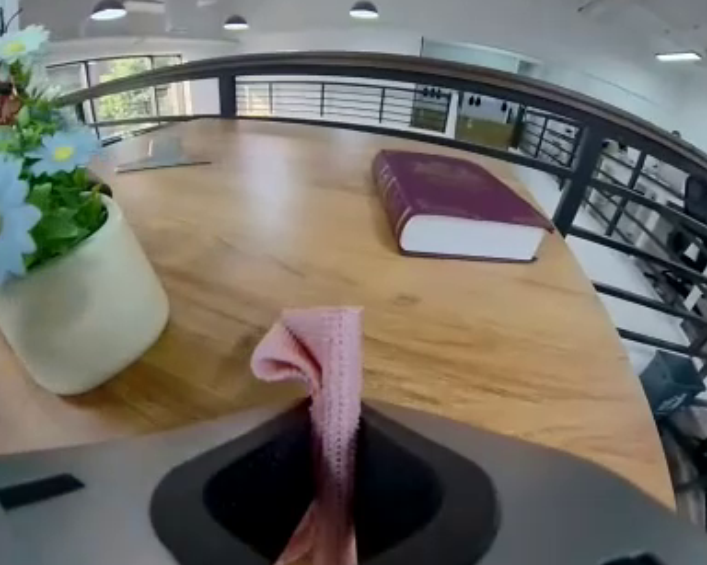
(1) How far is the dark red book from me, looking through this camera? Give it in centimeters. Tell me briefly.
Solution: Roughly 25 centimetres.
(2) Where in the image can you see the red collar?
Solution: I can't answer that: there isn't a red collar in the photo.
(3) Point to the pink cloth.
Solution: (326, 356)
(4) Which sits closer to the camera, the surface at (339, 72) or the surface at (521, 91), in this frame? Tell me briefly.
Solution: The surface at (521, 91) is in front.
